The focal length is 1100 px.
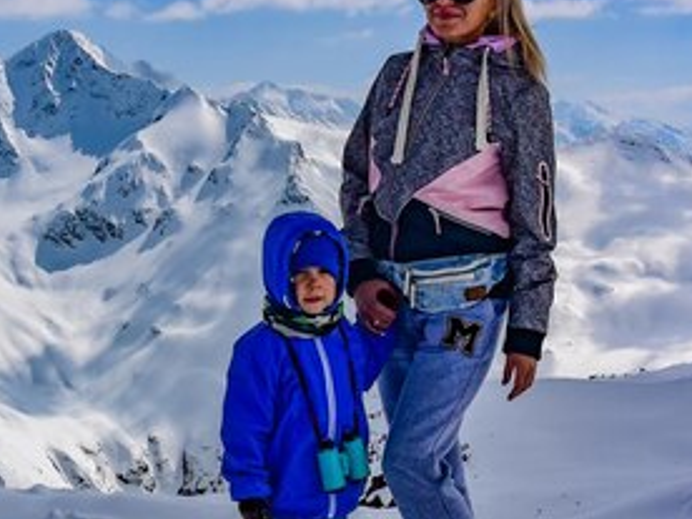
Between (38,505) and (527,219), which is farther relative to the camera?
(38,505)

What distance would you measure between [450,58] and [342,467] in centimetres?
213

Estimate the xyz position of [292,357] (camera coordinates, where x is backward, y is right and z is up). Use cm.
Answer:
(-539, -27, -48)

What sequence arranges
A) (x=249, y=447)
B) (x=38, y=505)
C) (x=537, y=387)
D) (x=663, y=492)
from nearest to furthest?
(x=249, y=447) → (x=38, y=505) → (x=663, y=492) → (x=537, y=387)

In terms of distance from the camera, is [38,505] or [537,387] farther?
[537,387]

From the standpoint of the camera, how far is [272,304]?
5.41 meters

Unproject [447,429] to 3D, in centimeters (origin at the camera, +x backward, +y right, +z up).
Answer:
(-542, 50, -84)

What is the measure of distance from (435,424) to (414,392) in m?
0.19

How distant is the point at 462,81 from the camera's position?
562 cm

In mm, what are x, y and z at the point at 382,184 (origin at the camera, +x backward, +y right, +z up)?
(-5774, 186, 388)

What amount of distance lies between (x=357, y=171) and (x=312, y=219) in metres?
0.82

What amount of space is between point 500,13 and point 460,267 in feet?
4.37

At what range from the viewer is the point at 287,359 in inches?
212

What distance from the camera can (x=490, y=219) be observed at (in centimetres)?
552

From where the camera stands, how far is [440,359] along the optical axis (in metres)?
5.43

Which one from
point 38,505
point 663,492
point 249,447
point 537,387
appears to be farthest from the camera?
point 537,387

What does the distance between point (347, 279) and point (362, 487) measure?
3.45 feet

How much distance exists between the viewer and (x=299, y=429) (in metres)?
5.34

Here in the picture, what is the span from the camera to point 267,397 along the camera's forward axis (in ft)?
17.4

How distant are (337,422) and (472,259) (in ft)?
3.45

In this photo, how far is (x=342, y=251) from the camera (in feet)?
17.6

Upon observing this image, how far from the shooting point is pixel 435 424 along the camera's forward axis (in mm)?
5381

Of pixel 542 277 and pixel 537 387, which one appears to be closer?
pixel 542 277
